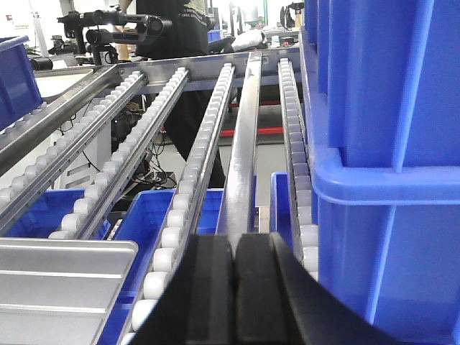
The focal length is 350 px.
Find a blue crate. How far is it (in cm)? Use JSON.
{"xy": [19, 95], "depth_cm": 83.8}
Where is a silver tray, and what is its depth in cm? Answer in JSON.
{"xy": [61, 285], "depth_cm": 35.2}
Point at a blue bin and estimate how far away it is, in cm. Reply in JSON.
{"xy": [142, 221], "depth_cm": 139.1}
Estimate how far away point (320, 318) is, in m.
0.071
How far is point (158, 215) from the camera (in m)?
1.423
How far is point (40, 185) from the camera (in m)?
0.590
